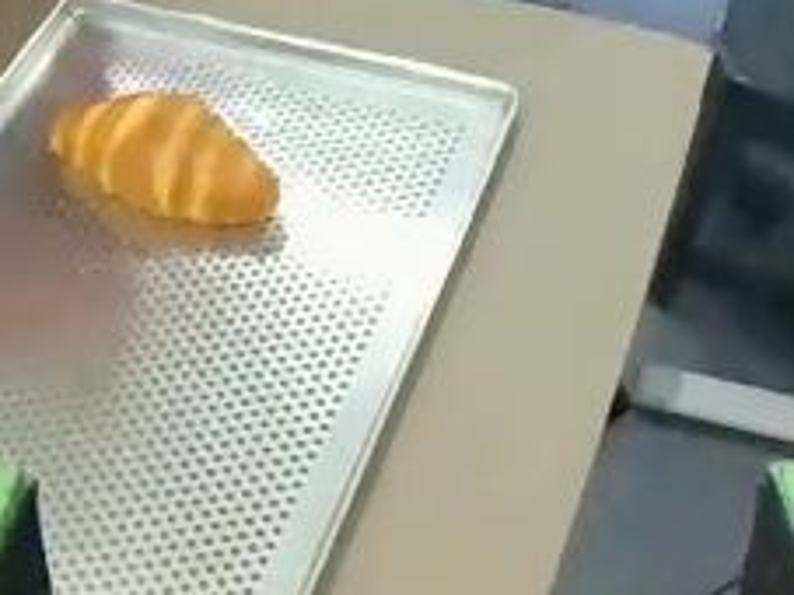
**Determine whether the croissant is narrower than 0.05 meters.
1) Yes 2) No**
2

**What's the length of the vector from the croissant at pixel (162, 159) to the perforated tray at pixel (113, 453)?
1) 0.08 meters 2) 0.30 meters 3) 0.16 meters**
3

**The perforated tray — depth?
1) 0.59 meters 2) 1.17 meters**
1

